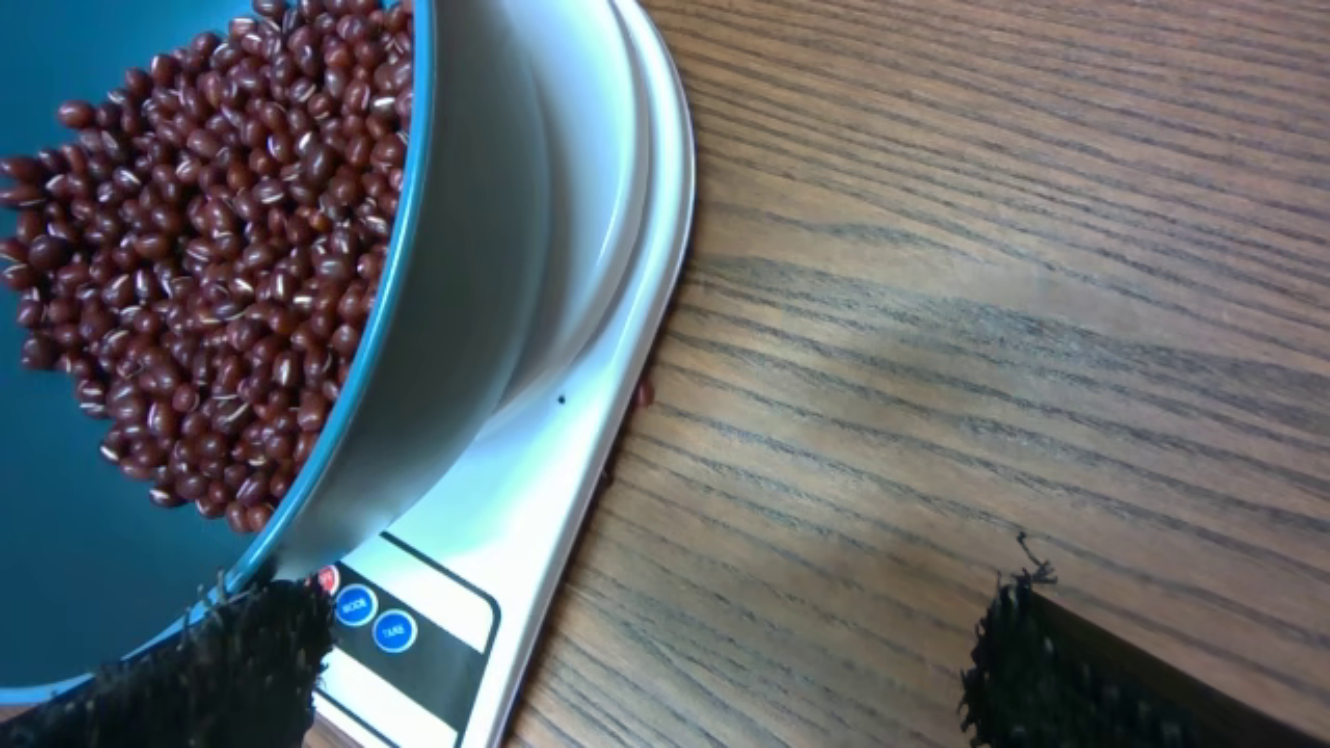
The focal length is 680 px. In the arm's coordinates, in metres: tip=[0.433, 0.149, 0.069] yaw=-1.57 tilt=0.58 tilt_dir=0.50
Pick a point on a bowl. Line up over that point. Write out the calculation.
Bowl: pixel (109, 559)
Going straight down, the gripper lands at: (753, 533)
Error right in the picture ≈ -0.119 m
Error up in the picture ≈ -0.001 m
Picture right, in the arm's axes = (cos(yaw), sin(yaw)) = (cos(-1.57), sin(-1.57)) = (0.001, -1.000)
Picture up, in the arm's axes = (-sin(yaw), cos(yaw)) = (1.000, 0.001)
Move = error right × picture right + error up × picture up = -0.119 × (0.001, -1.000) + (-0.001) × (1.000, 0.001) = (-0.001, 0.119) m
Goal = tip + move = (0.433, 0.149) + (-0.001, 0.119) = (0.432, 0.268) m
Length of the move = √((-0.001)² + 0.119²) = 0.119 m
Lined up before the move (within 0.02 m)? 0.119 ≥ 0.02, so no
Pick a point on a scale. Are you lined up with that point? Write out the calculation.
Scale: pixel (441, 591)
Going straight down, the gripper lands at: (753, 533)
Error right in the picture ≈ -0.077 m
Error up in the picture ≈ -0.015 m
Picture right, in the arm's axes = (cos(yaw), sin(yaw)) = (cos(-1.57), sin(-1.57)) = (0.001, -1.000)
Picture up, in the arm's axes = (-sin(yaw), cos(yaw)) = (1.000, 0.001)
Move = error right × picture right + error up × picture up = -0.077 × (0.001, -1.000) + (-0.015) × (1.000, 0.001) = (-0.015, 0.077) m
Goal = tip + move = (0.433, 0.149) + (-0.015, 0.077) = (0.418, 0.226) m
Length of the move = √((-0.015)² + 0.077²) = 0.078 m
Lined up (within 0.02 m)? 0.078 ≥ 0.02, so no
